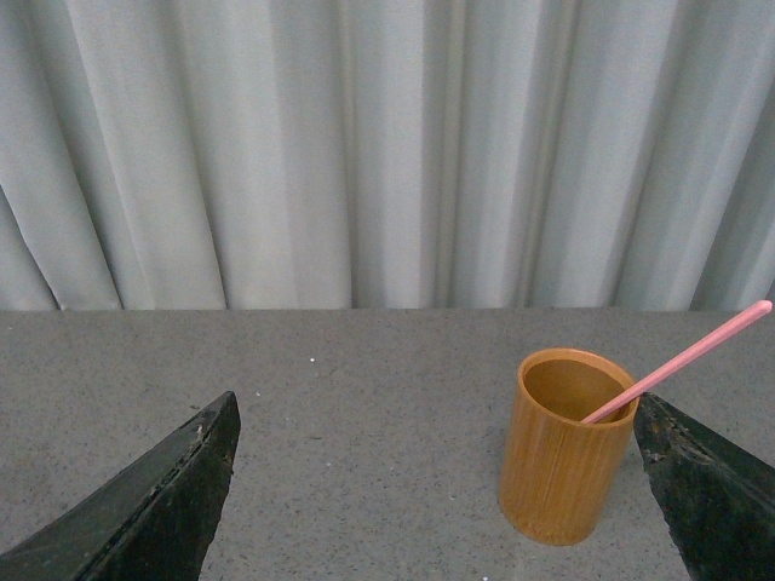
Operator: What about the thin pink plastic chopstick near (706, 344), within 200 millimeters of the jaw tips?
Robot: No
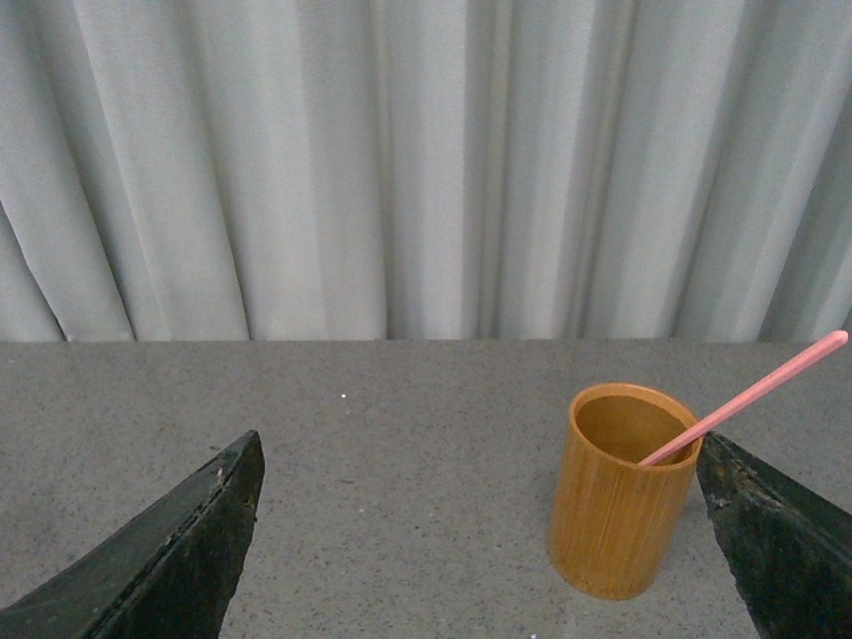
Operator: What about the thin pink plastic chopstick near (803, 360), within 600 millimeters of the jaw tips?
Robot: Yes
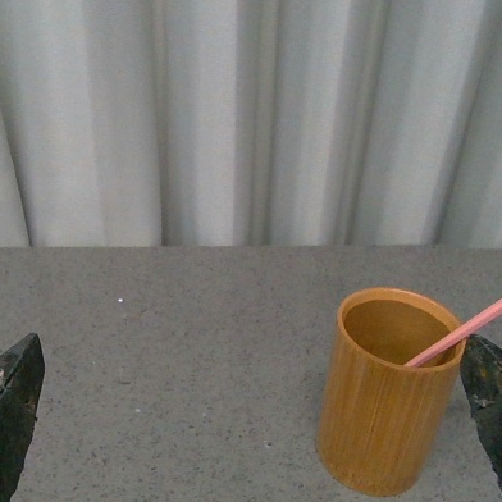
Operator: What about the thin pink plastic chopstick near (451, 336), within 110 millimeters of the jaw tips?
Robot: No
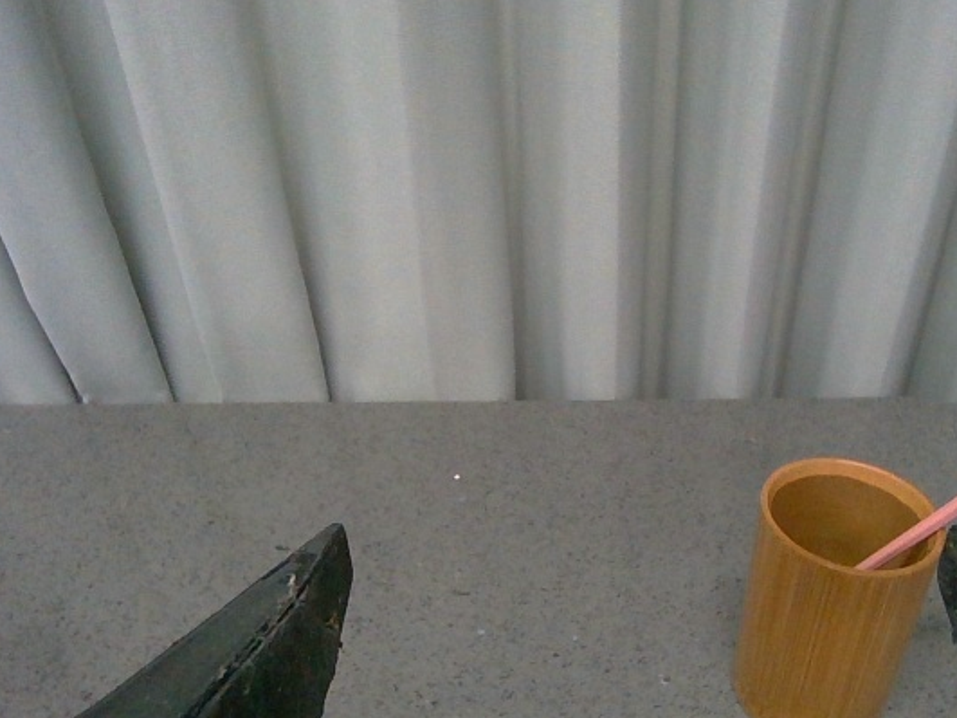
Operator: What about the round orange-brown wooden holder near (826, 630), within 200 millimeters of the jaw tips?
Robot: No
